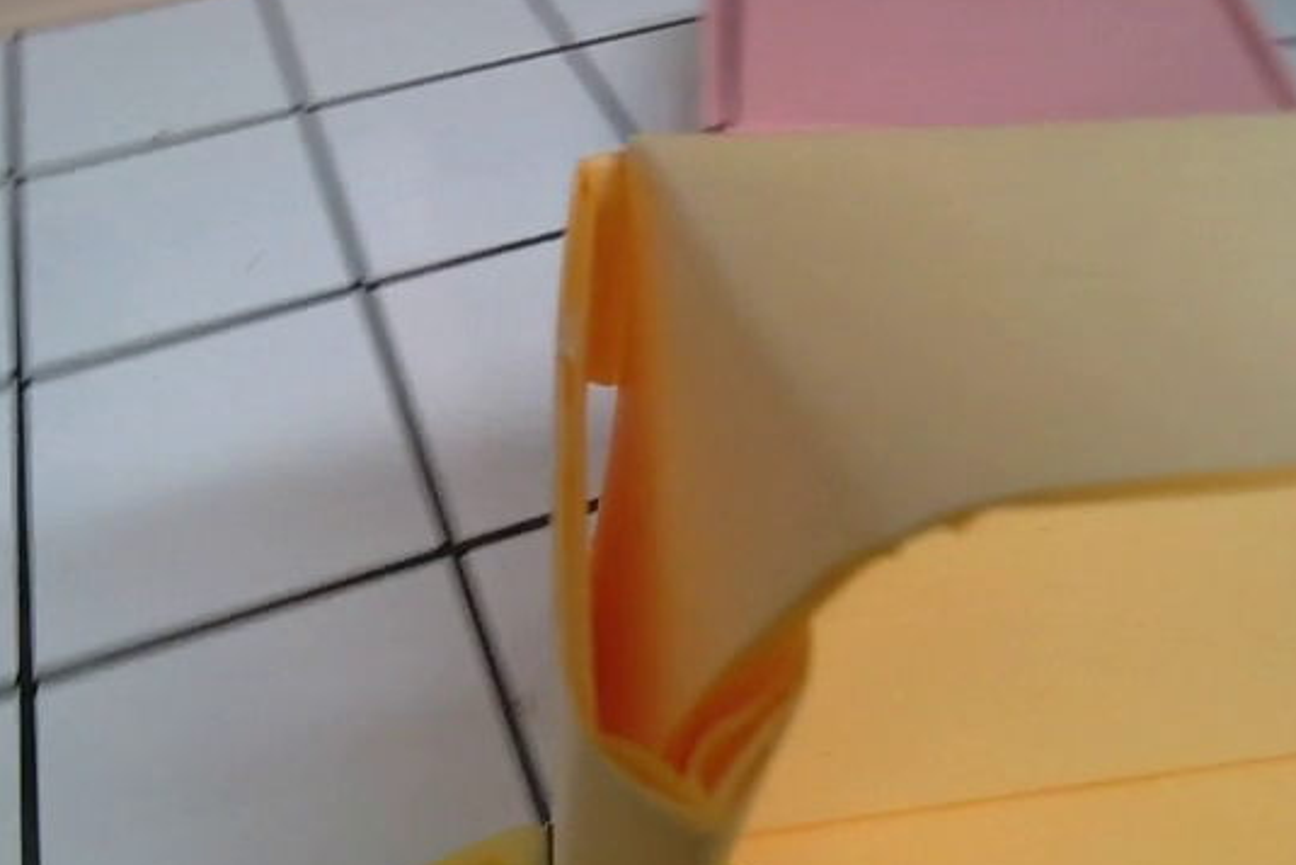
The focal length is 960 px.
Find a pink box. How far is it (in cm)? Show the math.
Pixel: (824, 35)
Edges: (706, 39), (1268, 39)
Apparent span = 1268 - 706 = 562 px
True span ~ 15.5 cm
Distance from the camera = focal length * true span / apparent span = 960 * 15.5 / 562 = 26.5 cm
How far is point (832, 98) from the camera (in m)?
0.25
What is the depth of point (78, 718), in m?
0.21
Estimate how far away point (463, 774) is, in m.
0.20
